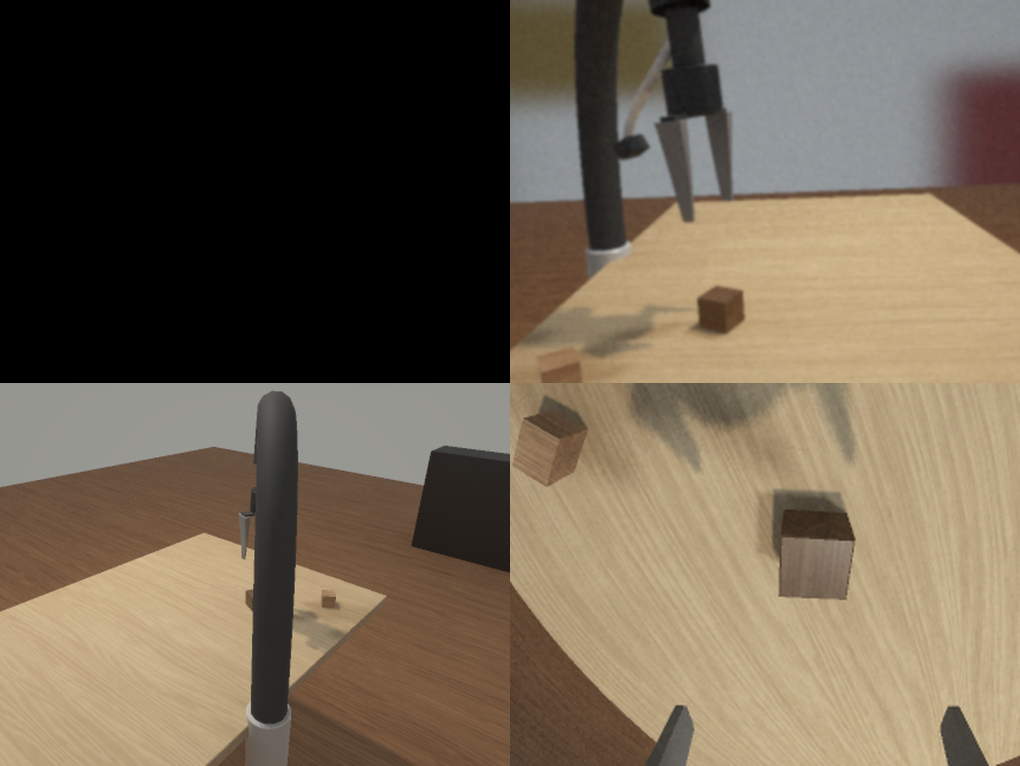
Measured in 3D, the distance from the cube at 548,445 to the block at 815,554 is 19 cm.
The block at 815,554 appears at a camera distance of 21 cm.
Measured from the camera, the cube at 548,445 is 20 cm away.
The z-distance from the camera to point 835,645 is 31 cm.
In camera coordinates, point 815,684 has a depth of 34 cm.
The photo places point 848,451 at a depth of 22 cm.
